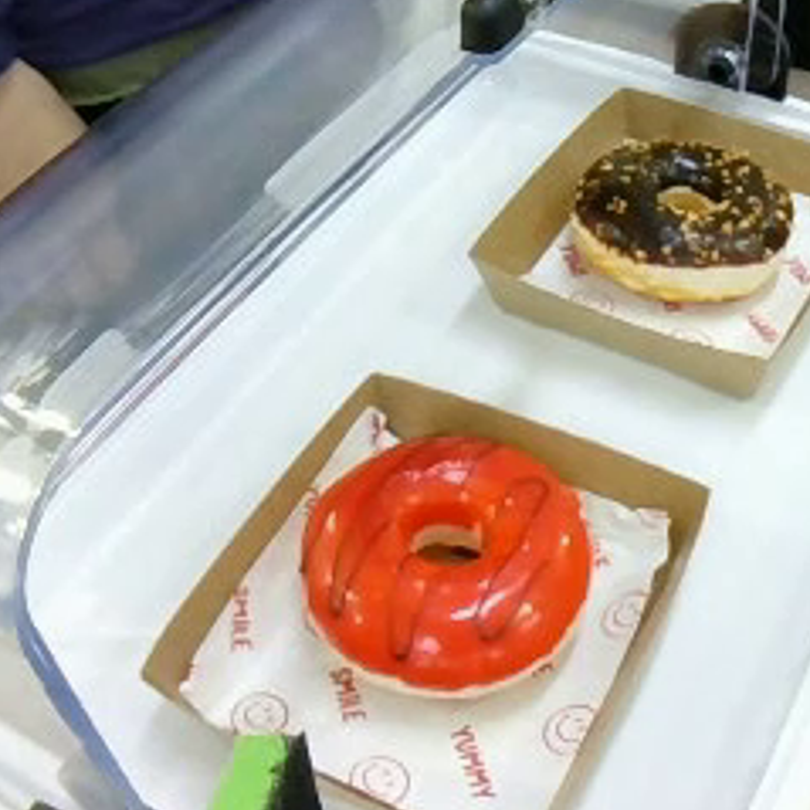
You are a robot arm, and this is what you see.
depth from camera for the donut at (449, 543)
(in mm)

approximately 385 mm

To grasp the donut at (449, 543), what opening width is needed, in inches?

approximately 3.6 in

